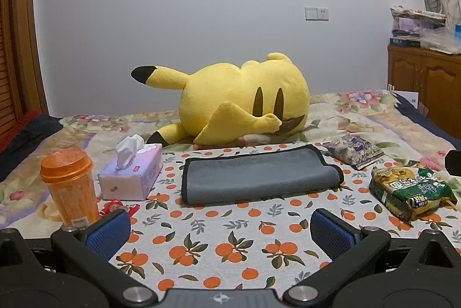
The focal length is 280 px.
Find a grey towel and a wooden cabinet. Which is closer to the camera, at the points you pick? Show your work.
Grey towel: at (257, 177), depth ≈ 54.1 cm
Wooden cabinet: at (452, 96), depth ≈ 118.6 cm
Comparison: 54.1 < 118.6
Closer to the camera: grey towel
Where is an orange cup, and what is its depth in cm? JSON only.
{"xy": [70, 187], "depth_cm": 35.1}
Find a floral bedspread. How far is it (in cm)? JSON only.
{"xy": [388, 119], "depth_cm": 92.2}
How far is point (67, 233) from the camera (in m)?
0.089
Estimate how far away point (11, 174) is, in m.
0.586
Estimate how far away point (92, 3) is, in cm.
161.9
